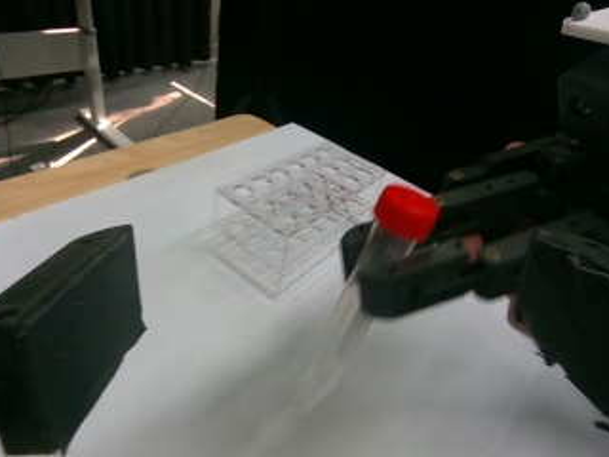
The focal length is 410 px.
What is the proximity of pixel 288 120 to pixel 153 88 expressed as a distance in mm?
1036

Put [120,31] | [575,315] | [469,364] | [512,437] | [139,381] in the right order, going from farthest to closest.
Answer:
[120,31], [469,364], [512,437], [139,381], [575,315]

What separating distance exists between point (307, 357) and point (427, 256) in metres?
0.19

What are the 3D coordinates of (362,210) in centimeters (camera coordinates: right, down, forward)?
(6.1, -1.9, 44.0)

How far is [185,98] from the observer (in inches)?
83.94

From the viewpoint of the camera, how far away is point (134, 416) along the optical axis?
0.25 m

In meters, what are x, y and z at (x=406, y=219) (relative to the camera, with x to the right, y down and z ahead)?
(0.034, -0.003, 0.139)

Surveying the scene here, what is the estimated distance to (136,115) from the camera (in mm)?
1884

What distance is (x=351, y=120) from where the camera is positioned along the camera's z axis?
1.27 meters

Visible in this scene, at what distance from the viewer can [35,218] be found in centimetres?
37.4

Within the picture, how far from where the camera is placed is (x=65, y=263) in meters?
0.07

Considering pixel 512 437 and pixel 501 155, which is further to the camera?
pixel 512 437

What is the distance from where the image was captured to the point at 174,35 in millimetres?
2300

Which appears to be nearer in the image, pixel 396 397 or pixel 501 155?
pixel 501 155

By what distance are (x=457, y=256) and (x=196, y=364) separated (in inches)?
8.38

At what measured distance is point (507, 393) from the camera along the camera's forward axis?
1.059 feet

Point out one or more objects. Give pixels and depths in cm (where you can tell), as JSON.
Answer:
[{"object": "tube", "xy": [385, 248], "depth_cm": 14.8}, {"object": "clear plastic rack", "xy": [295, 204]}]

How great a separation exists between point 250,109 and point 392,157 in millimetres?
663
